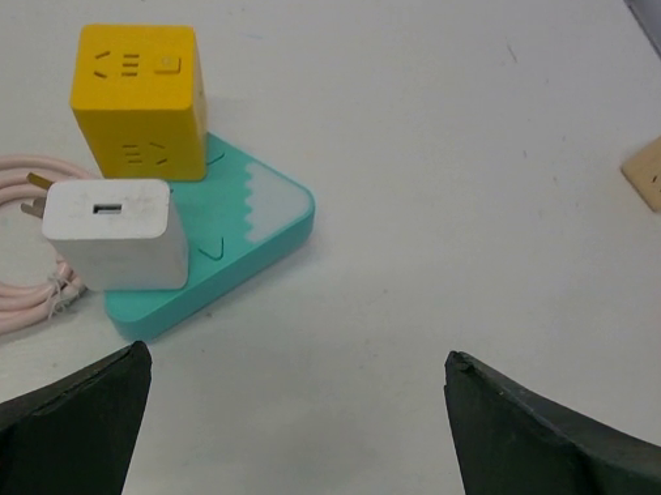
Measured along the approach axis, the fingertips are short of the yellow cube at (137, 103) by 0.151 m.
The fingertips would draw even with the white charger block at (116, 230) after a forward move of 0.083 m.
The side offset from the fingertips to the yellow cube at (137, 103) works out to 0.084 m left.
The side-to-side move that centers the gripper on the white charger block at (116, 230) is 0.083 m left.
